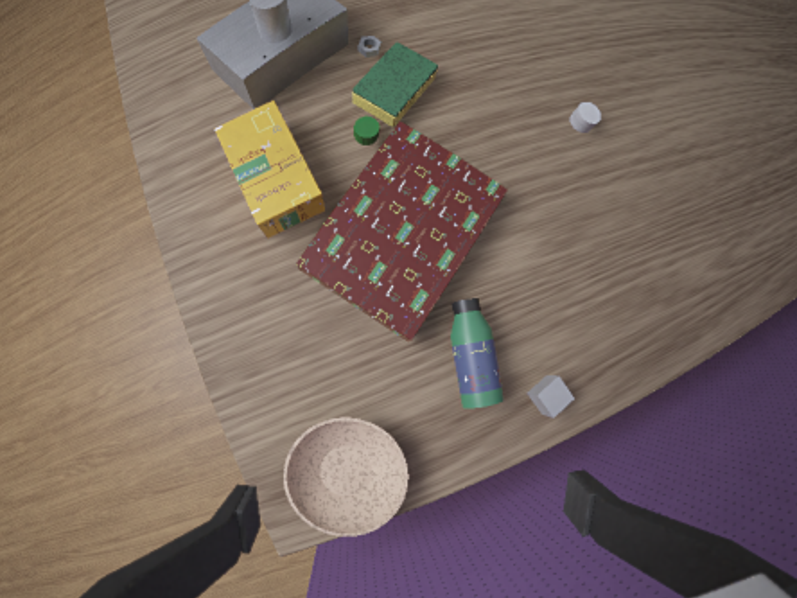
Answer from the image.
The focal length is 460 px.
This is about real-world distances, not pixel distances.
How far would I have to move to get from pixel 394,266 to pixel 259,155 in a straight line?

About 185 mm.

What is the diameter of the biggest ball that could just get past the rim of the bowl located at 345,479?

About 122 mm.

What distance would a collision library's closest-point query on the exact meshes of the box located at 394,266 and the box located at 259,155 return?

About 15 mm.

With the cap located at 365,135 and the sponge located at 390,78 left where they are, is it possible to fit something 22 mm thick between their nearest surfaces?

No.

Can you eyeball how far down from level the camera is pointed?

About 81°.

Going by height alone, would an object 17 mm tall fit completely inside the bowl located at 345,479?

Yes.

